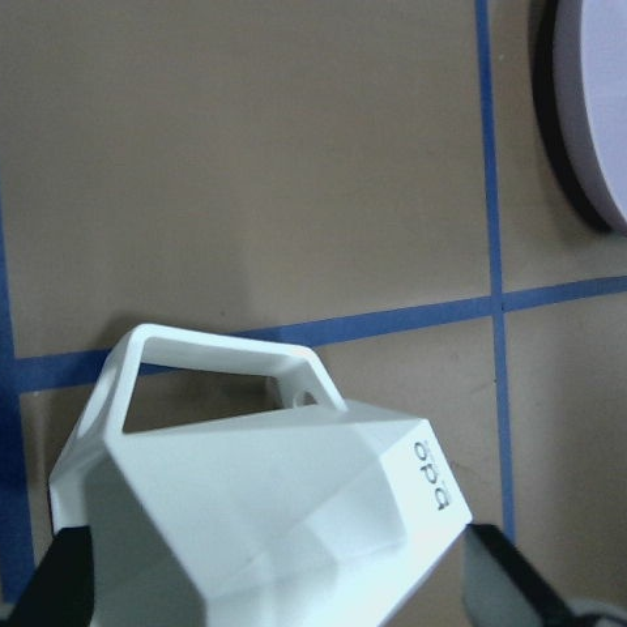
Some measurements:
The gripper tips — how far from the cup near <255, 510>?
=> 2.7 centimeters
